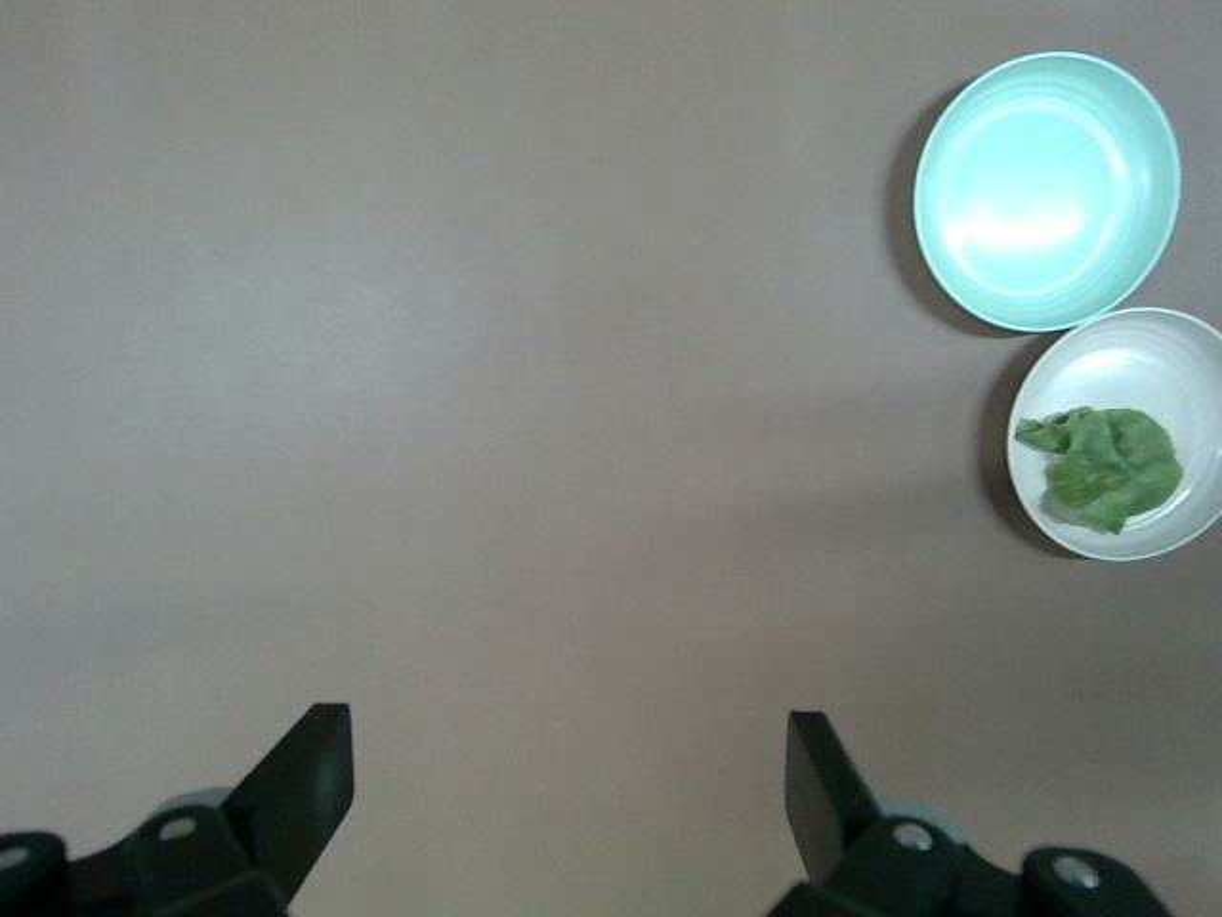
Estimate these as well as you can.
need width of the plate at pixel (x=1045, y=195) 20.0 centimeters
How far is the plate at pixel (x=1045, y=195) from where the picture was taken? 56.2 centimeters
